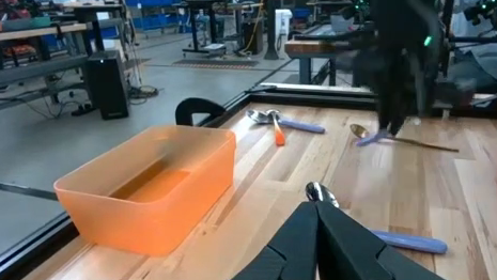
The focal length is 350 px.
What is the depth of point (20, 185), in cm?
222.5
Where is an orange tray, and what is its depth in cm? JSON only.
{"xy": [130, 213], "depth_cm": 31.0}
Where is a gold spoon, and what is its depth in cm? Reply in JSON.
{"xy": [359, 129], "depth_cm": 60.1}
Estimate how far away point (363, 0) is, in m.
1.694
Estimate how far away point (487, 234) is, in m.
0.358
